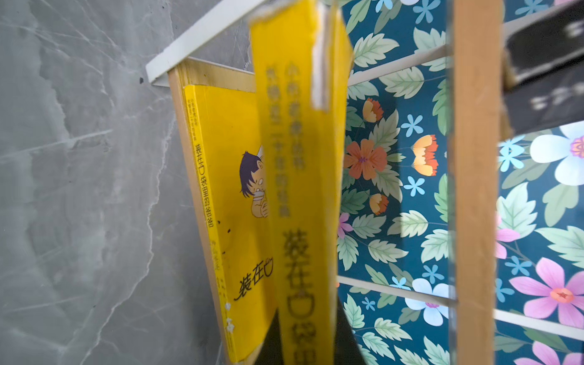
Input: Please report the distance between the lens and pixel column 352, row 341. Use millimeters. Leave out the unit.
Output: 63
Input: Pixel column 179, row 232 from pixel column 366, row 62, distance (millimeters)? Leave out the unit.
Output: 354
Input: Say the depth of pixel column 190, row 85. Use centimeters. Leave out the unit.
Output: 14.9
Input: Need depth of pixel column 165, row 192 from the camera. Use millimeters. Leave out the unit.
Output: 182
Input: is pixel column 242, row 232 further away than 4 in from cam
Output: Yes
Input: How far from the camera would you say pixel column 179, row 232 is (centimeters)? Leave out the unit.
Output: 19.2
